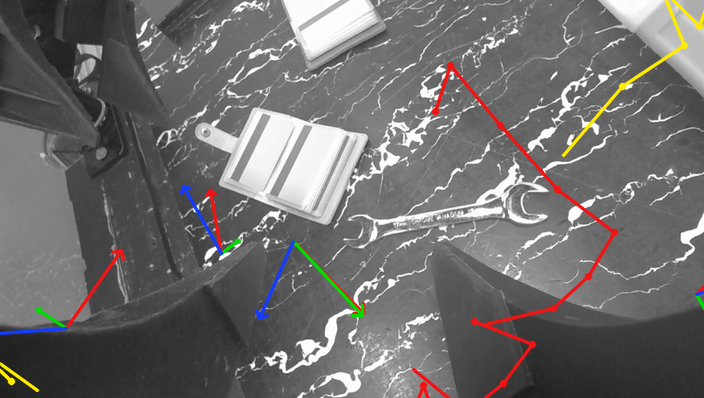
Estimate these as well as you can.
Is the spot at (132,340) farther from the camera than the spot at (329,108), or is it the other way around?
The spot at (329,108) is more distant.
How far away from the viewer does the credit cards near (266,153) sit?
That's 40.5 centimeters.
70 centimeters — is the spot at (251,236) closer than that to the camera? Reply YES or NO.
YES
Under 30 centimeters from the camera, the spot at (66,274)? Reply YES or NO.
NO
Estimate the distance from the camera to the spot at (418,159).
Maybe 35.4 centimeters.
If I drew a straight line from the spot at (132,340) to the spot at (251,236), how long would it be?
Straight line: 33.2 centimeters.
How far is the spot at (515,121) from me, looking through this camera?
Roughly 33.4 centimeters from the viewpoint.
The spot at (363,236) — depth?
Maybe 34.6 centimeters.
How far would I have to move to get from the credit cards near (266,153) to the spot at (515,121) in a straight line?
Roughly 26.0 centimeters.
